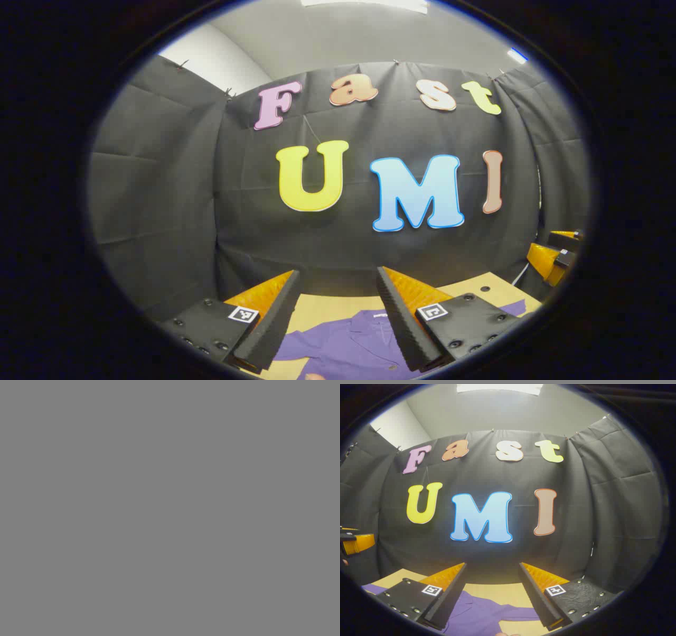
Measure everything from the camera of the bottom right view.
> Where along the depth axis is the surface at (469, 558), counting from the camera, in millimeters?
Depth: 587 mm.
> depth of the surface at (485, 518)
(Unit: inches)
Approximately 24.7 in.
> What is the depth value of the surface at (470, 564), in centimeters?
Depth: 58.4 cm.
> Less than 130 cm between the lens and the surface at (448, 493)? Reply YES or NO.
YES
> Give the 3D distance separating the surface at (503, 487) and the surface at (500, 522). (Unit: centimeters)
Around 25.7 cm, point to point.
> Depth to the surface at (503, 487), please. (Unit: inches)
It's 27.6 in away.
